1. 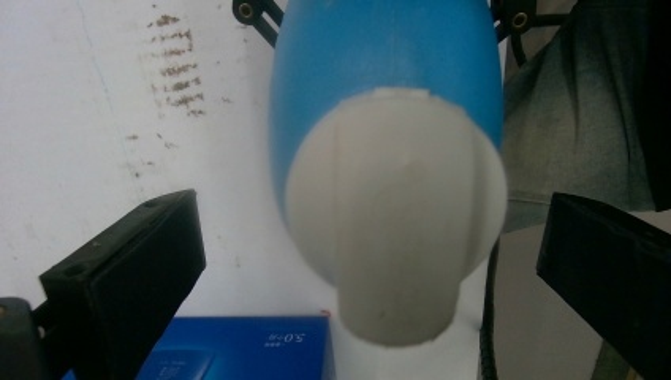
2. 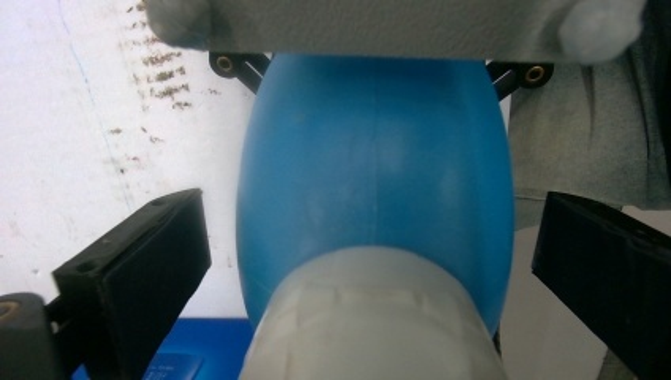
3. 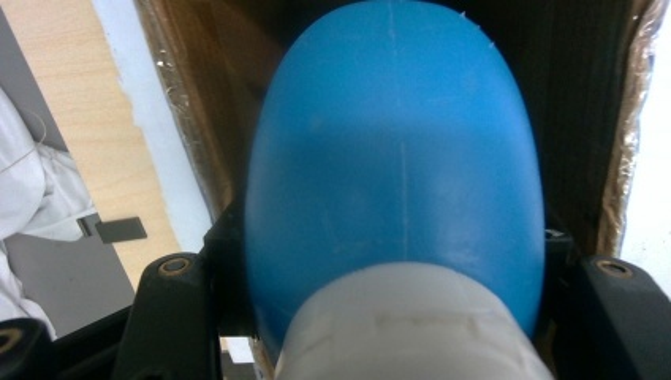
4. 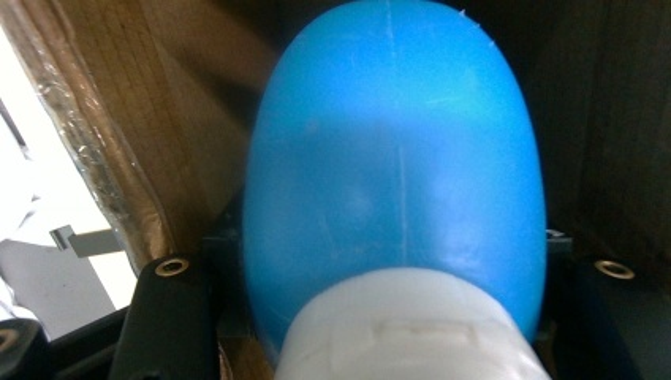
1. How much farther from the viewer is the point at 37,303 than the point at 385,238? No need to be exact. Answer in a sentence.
My estimate is 111 centimetres.
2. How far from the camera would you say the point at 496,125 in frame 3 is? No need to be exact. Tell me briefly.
About 7 centimetres from the camera.
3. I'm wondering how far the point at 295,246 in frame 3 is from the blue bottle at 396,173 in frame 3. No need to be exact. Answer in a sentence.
I get 2 centimetres.
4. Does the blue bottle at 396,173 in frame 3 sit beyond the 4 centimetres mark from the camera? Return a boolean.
true
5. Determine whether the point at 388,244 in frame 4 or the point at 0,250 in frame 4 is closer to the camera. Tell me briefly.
The point at 388,244 in frame 4, it seems.
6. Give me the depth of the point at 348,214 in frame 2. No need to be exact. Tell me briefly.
About 9 centimetres.
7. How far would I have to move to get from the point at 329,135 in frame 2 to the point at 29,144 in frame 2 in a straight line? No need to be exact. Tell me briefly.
Around 30 centimetres, point to point.
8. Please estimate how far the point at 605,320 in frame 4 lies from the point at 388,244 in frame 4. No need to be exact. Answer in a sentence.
It comes to 4 centimetres.
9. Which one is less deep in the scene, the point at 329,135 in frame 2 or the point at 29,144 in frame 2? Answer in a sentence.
The point at 329,135 in frame 2 sits closer.
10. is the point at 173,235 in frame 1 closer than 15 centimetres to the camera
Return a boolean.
true
